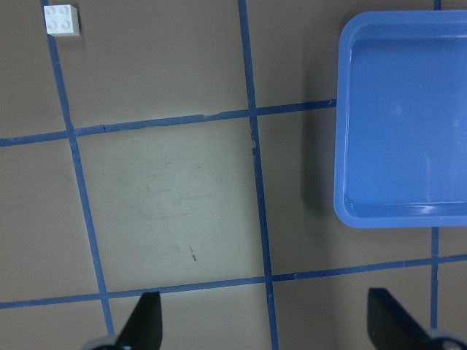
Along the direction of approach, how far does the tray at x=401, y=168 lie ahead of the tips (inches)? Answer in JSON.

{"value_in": 12.0}

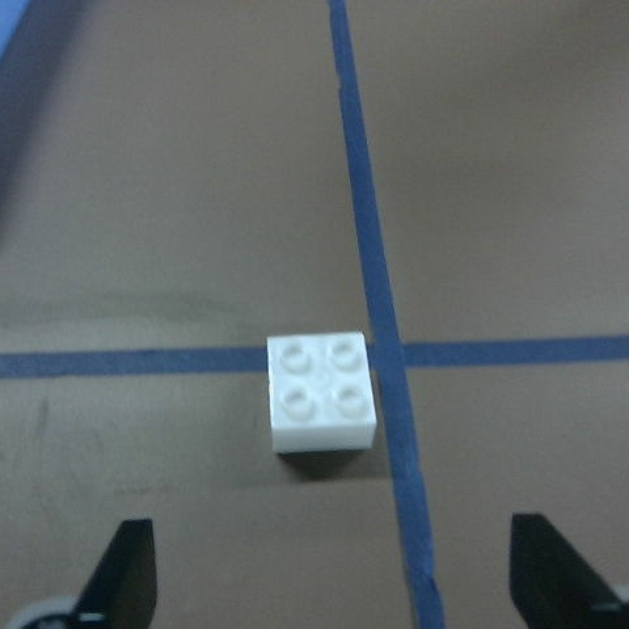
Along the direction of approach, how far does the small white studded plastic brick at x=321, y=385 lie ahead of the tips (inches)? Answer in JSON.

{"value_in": 1.2}

